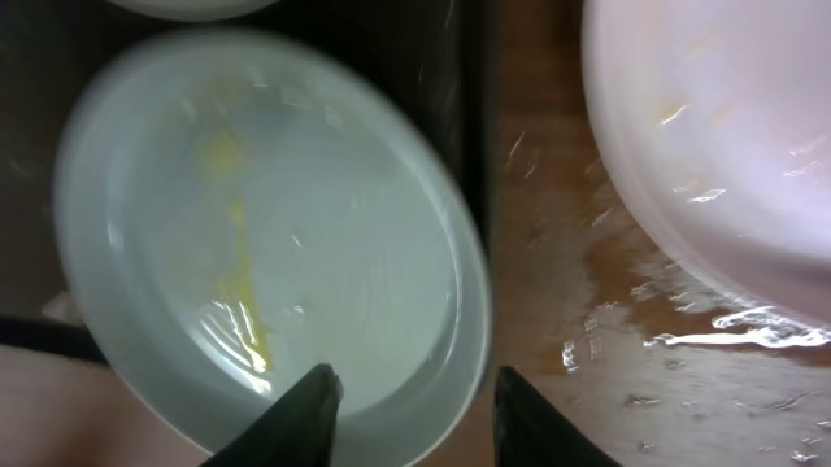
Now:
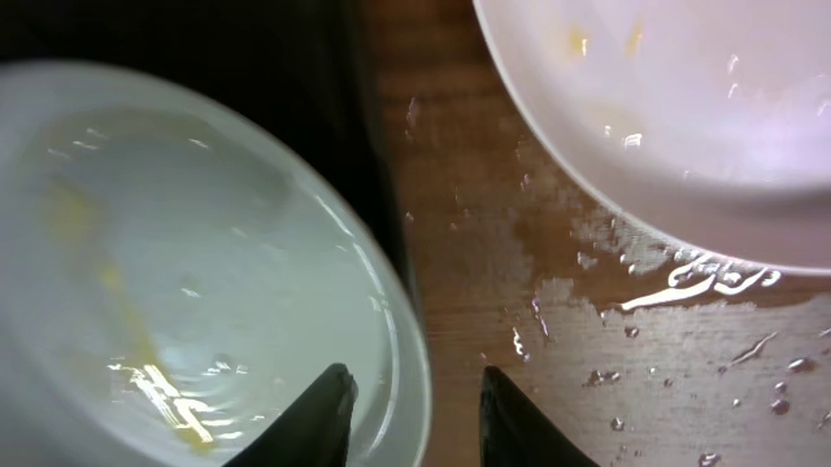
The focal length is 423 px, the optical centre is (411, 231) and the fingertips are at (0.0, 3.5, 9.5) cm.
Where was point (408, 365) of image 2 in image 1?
[467, 341]
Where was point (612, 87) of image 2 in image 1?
[688, 155]
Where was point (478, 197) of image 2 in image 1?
[557, 226]
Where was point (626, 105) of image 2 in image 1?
[700, 170]
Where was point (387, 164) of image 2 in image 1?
[491, 179]
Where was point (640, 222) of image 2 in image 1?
[697, 269]
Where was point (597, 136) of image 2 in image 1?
[668, 193]
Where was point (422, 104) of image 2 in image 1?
[525, 144]
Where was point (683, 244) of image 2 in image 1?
[731, 295]
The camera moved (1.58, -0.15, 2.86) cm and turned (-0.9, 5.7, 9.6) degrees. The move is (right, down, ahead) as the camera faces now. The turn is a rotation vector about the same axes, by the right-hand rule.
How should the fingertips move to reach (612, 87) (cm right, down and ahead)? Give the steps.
Same point in image 1: (688, 155)
Lens distortion: small
Without the rotation = (688, 155) rotated by (0.9, -5.7, -9.6) degrees = (617, 113)
Parallax in y = 113 − 87 = 26 px
Pixels from centre = 113 − 231 = -118 px
Depth = (focal length × move down − pixels from centre × move ahead) / parallax = (423 × (-0.15) − (-118) × 2.86) / 26 = (-63.45 − (-337.48)) / 26 = 274.03 / 26 = 10.5 cm
Right of the camera = (x − centre x) × depth / focal length = (612 − 411) × 10.5 / 423 = 5.0 cm
Down from the camera = (y − centre y) × depth / focal length = (87 − 231) × 10.5 / 423 = -3.6 cm
Offset = (right, down, depth) − fingertips = (5.0, -3.6, 10.5) − (0.0, 3.5, 9.5) = (5.0, -7.1, 1.0) cm
Between the fingers? no
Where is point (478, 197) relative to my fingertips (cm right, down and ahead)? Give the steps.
Same point in image 1: (557, 226)
Lens distortion: small
Without the rotation = (557, 226) rotated by (0.9, -5.7, -9.6) degrees = (508, 199)
Parallax in x = 508 − 478 = 30 px
Pixels from centre = 508 − 411 = 97 px
Depth = (focal length × move right − pixels from centre × move ahead) / parallax = (423 × 1.58 − 97 × 2.86) / 30 = (668.34 − 277.42) / 30 = 390.92 / 30 = 13.0 cm
Right of the camera = (x − centre x) × depth / focal length = (478 − 411) × 13.0 / 423 = 2.1 cm
Down from the camera = (y − centre y) × depth / focal length = (197 − 231) × 13.0 / 423 = -1.0 cm
Offset = (right, down, depth) − fingertips = (2.1, -1.0, 13.0) − (0.0, 3.5, 9.5) = (2.1, -4.5, 3.5) cm
Between the fingers? no
